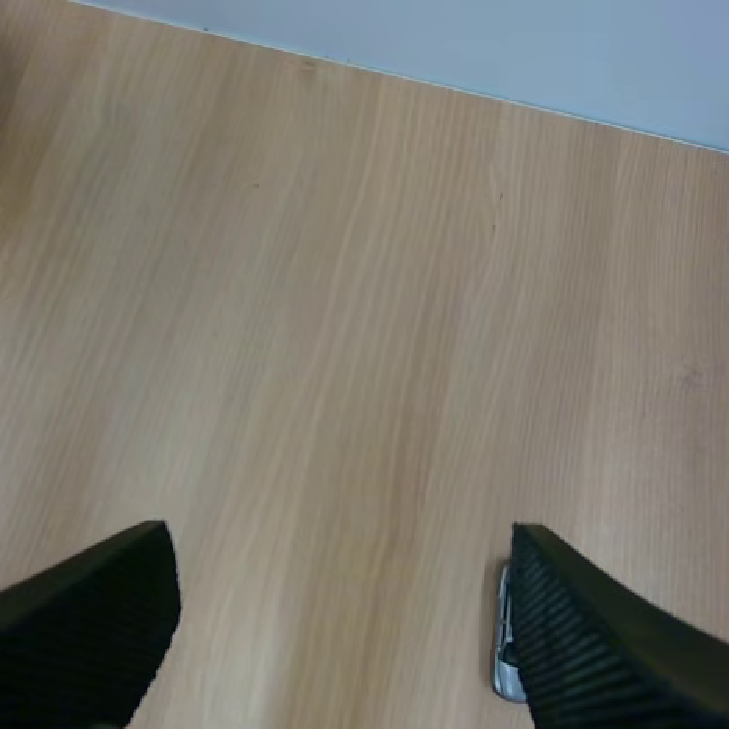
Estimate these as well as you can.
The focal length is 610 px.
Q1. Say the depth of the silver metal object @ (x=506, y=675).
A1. Around 297mm

